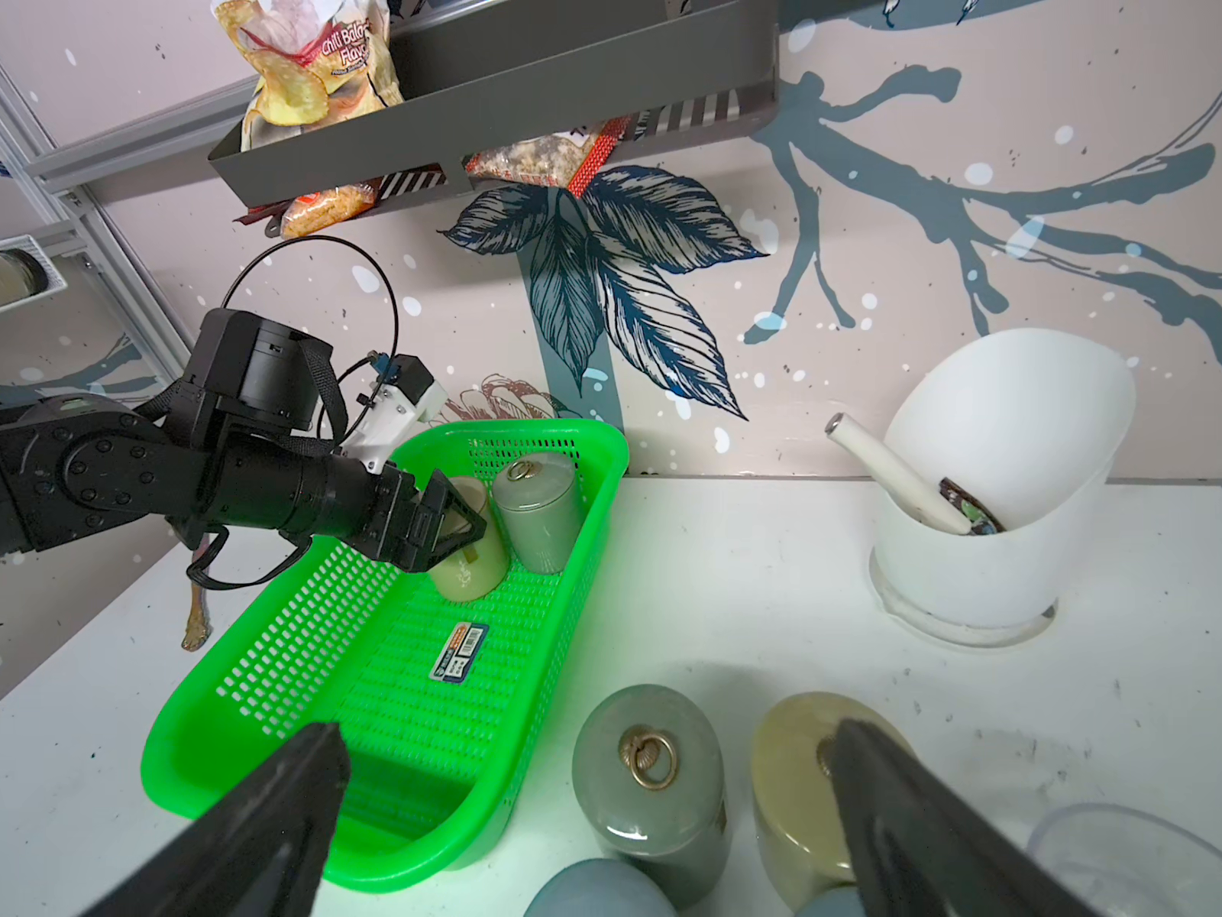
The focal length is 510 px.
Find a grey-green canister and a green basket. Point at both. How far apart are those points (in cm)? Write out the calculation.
Grey-green canister: at (644, 762), depth ≈ 25.9 cm
Green basket: at (329, 651), depth ≈ 45.1 cm
Gap in the image plane ≈ 25.4 cm
Depth gap = 45.1 - 25.9 = 19.2 cm
Total distance = √(gap in the image plane² + depth gap²) = √(25.4² + 19.2²) = 31.8 cm
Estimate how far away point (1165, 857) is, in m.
0.21
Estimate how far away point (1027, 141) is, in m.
0.39
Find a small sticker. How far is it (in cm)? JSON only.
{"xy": [451, 670], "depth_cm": 43.7}
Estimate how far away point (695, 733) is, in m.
0.27
